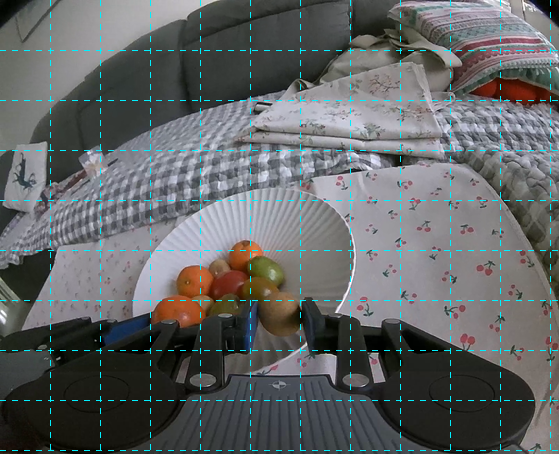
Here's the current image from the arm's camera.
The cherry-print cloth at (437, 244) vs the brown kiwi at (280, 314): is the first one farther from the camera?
yes

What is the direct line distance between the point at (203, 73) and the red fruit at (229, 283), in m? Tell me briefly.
approx 0.788 m

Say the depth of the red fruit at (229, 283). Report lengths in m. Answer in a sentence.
I'd say 0.217 m.

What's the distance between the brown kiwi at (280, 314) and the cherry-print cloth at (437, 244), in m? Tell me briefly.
Just about 0.170 m.

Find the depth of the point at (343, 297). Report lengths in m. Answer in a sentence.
It's 0.171 m away.

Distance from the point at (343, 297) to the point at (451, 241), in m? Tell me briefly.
Approximately 0.124 m.

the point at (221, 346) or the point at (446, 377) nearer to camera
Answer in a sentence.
That's the point at (446, 377).

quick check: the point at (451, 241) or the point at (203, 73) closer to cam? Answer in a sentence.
That would be the point at (451, 241).

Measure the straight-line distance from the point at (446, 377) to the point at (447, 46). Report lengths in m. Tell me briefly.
Around 0.539 m.

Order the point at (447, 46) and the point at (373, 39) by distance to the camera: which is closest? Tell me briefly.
The point at (447, 46), by the look of it.

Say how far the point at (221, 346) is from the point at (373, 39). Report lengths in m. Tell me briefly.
About 0.724 m.

